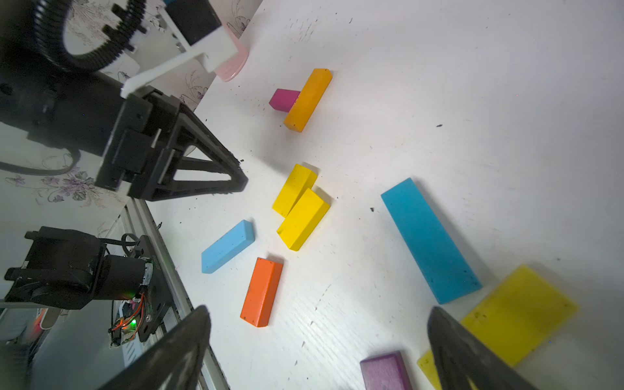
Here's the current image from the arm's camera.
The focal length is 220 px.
The z-distance from the camera to the spot at pixel 108,270 is 32.6 cm.
When the spot at pixel 150,185 and the spot at pixel 94,20 are compared by camera distance, the farther is the spot at pixel 94,20.
Comparing how far the spot at pixel 448,292 and the spot at pixel 570,16 are from the camera, the farther is the spot at pixel 570,16.
In terms of distance to the camera, between the spot at pixel 569,264 and the spot at pixel 290,66 the larger belongs to the spot at pixel 290,66.
The estimated distance from the spot at pixel 290,66 to the spot at pixel 448,292 is 38.6 cm.
